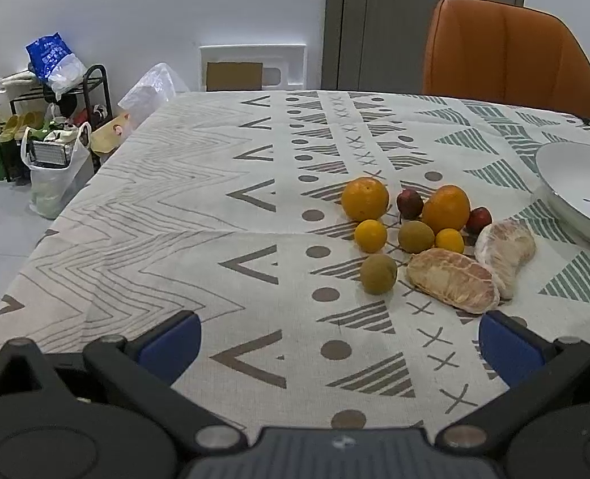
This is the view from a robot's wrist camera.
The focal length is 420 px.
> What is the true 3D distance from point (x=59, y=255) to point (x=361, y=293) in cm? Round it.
~25 centimetres
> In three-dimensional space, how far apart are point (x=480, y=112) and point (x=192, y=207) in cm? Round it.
~46 centimetres
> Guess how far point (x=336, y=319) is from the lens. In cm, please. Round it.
~27 centimetres
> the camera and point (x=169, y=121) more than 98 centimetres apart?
nope
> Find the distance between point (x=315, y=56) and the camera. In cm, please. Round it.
~172 centimetres
